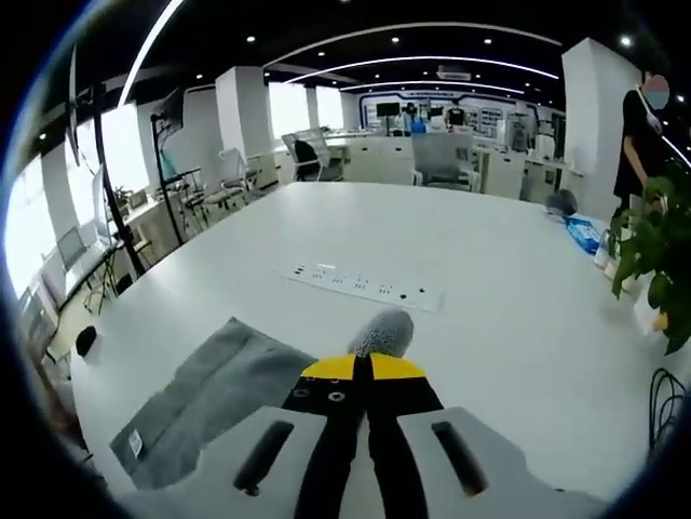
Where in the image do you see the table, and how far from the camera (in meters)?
(475, 248), 0.445 meters

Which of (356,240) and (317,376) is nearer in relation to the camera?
(317,376)

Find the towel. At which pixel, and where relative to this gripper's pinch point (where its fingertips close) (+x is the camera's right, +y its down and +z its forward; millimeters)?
[205, 389], offset (-207, 122, 81)

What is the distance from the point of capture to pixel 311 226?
596mm

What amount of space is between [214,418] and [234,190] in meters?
3.120

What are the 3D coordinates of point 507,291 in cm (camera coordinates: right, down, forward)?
(25.6, 6.5, 32.4)

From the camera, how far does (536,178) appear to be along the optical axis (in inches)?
116.40

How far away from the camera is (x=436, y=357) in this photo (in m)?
0.248

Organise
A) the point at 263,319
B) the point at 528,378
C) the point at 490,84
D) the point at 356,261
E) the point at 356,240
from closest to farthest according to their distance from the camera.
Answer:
the point at 528,378
the point at 263,319
the point at 356,261
the point at 356,240
the point at 490,84

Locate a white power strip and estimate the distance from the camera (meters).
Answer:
(362, 285), 0.377 meters

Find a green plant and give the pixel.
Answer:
[653,243]

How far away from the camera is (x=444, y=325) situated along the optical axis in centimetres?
28.9

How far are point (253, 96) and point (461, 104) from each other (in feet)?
17.734

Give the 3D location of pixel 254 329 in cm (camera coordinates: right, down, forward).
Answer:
(-15.4, 11.5, 30.7)

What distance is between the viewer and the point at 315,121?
216.71 inches

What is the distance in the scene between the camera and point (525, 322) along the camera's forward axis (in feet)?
0.861

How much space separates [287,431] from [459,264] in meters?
0.414

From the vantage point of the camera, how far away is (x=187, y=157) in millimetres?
3314

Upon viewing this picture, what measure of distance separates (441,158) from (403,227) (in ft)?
5.885

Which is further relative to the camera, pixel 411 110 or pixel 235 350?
pixel 411 110

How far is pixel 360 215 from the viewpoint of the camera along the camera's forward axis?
2.066 ft
